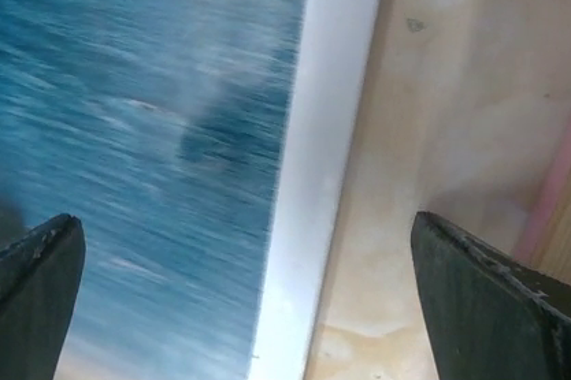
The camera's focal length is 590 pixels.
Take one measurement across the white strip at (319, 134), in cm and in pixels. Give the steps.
Physical size ≈ 1.6 cm
Edges: (287, 129), (350, 140)
Apparent size = sqrt((350 - 287)^2 + (140 - 129)^2) = 64 px
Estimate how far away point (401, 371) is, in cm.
16.7
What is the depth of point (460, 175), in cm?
14.0
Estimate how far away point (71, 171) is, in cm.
18.6
